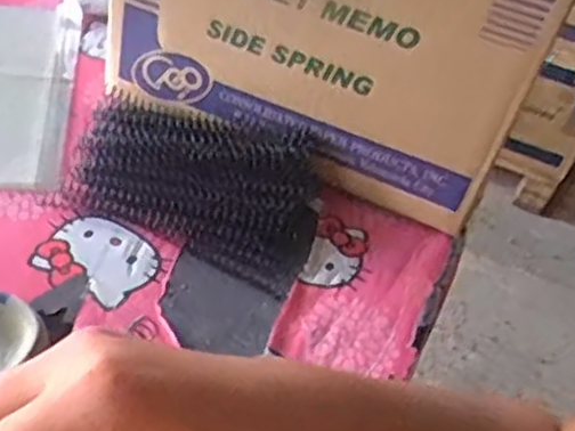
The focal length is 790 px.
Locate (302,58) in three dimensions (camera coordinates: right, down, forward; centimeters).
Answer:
(0.7, -10.8, 56.2)

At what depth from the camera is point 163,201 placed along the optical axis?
21.86 inches

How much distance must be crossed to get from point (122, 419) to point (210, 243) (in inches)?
13.03

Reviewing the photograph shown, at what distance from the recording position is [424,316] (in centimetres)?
55.0

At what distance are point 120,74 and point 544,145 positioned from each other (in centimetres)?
158.8

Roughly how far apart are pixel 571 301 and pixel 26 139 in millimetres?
1505

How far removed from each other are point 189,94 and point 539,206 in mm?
1629

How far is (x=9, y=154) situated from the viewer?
0.591 meters

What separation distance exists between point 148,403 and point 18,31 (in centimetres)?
56.9

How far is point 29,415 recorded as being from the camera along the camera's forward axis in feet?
0.699

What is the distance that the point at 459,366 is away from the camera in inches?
65.42

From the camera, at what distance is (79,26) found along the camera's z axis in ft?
2.348

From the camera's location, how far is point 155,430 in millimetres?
221

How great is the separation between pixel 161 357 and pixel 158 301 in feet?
0.906

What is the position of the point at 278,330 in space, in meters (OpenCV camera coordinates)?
(-0.008, 0.074, 0.510)

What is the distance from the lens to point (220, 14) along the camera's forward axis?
0.566 meters

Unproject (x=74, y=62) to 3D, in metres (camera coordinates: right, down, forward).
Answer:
(-0.191, -0.137, 0.686)

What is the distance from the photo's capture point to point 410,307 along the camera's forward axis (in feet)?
1.805
